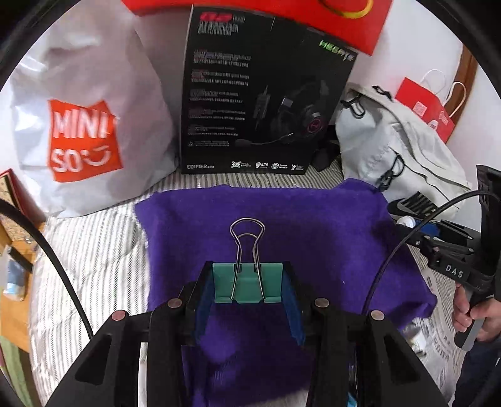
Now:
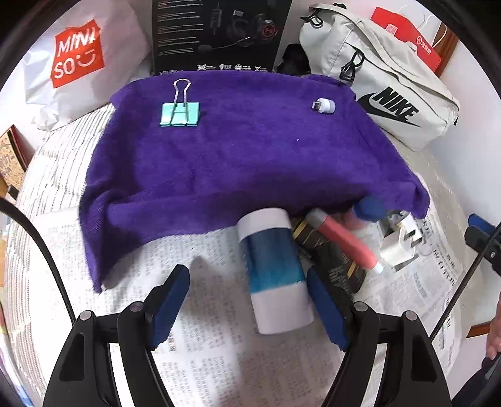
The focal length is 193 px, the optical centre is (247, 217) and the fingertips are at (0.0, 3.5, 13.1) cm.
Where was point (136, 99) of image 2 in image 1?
[173, 225]
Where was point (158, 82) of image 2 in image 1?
[196, 199]
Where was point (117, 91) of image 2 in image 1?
[142, 199]
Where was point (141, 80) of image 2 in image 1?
[174, 193]
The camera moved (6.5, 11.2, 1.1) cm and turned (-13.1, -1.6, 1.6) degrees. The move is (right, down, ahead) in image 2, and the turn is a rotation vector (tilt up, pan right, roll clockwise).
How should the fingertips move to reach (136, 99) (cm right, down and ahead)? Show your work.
Match in image 1: (173, 225)
Lens distortion: too large to triangulate
Estimated depth: about 17.0 cm
Right of the camera: about -13.4 cm
Down from the camera: about -14.3 cm
From the fingertips = (right, down, depth) - fingertips = (-13.4, -14.3, 17.0) - (0.0, 3.5, 13.1) = (-13.4, -17.8, 3.9) cm
Between the fingers? no
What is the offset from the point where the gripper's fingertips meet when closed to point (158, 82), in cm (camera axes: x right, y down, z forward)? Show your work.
Match in image 1: (196, 199)
Lens distortion: too large to triangulate
Estimated depth: about 18.3 cm
Right of the camera: about -11.5 cm
Down from the camera: about -17.6 cm
From the fingertips = (right, down, depth) - fingertips = (-11.5, -17.6, 18.3) - (0.0, 3.5, 13.1) = (-11.5, -21.1, 5.2) cm
Between the fingers? no
